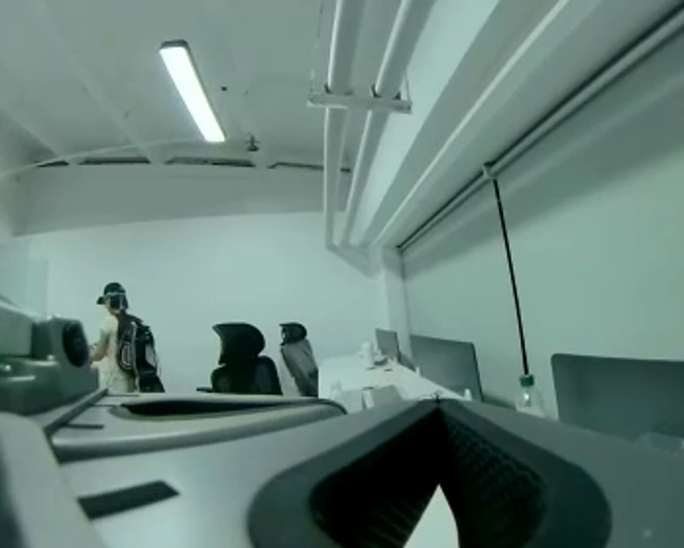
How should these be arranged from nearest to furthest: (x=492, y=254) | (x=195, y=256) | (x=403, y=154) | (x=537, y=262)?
(x=537, y=262) → (x=492, y=254) → (x=403, y=154) → (x=195, y=256)

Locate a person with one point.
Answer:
[120,334]

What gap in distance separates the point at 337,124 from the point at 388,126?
0.708m

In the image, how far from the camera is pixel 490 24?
677 millimetres

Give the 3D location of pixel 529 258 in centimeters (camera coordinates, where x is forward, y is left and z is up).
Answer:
(102.0, -74.4, 6.0)

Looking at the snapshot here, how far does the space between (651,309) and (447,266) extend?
1.411m

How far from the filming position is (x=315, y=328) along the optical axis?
356.8 centimetres

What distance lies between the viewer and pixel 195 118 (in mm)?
2435

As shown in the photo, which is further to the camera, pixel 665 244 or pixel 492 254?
pixel 492 254

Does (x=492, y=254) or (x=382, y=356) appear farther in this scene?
(x=382, y=356)

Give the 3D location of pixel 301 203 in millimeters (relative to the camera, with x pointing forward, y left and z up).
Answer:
(4019, 555, 930)

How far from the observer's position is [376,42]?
6.410 ft

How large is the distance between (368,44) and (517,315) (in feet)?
7.444

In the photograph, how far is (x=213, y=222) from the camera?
3.871 metres

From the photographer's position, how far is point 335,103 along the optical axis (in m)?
1.113

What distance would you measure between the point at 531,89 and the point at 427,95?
578 mm

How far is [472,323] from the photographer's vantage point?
1589 millimetres

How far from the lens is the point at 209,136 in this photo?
272.4 centimetres
